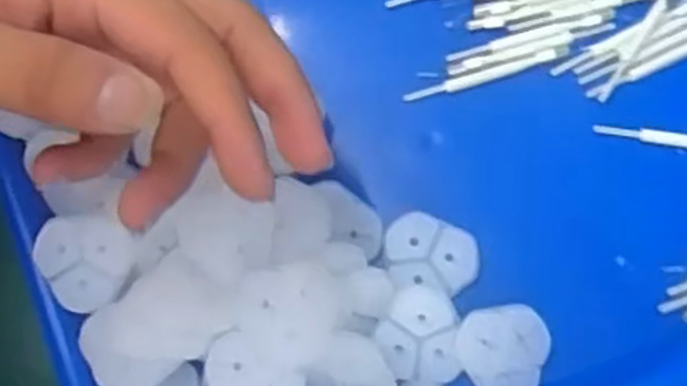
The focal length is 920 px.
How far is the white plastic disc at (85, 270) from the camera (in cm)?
34.6
